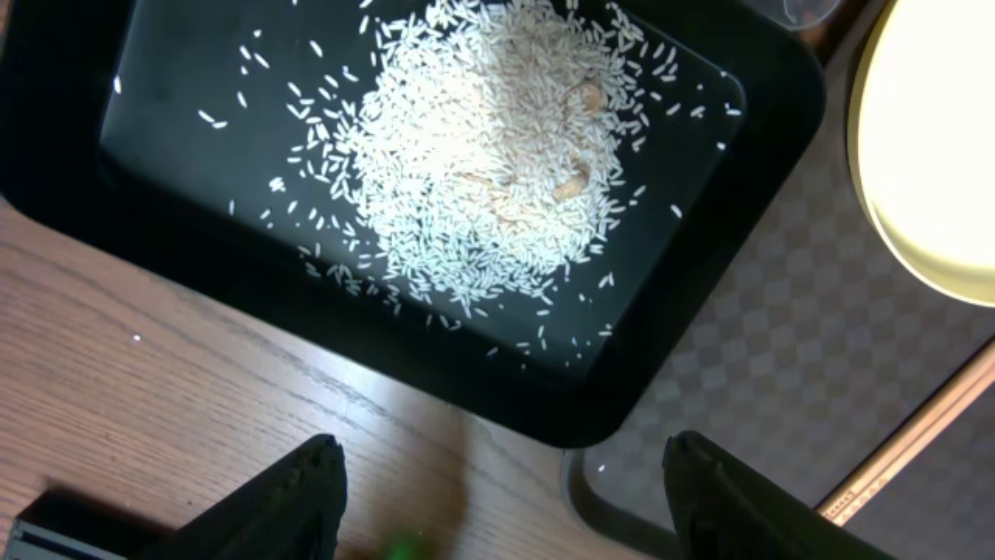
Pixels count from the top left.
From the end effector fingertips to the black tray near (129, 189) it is 22 cm.
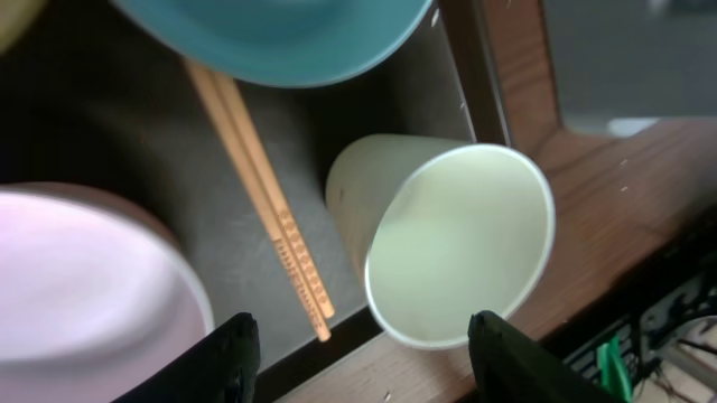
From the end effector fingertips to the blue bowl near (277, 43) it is 11 cm.
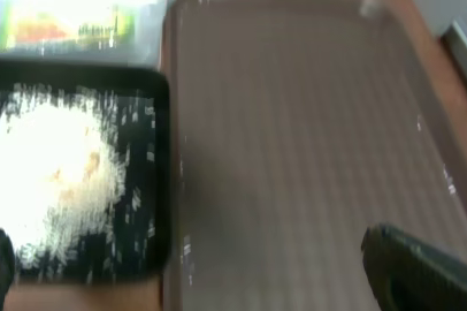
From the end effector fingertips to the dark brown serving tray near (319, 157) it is 30 cm.
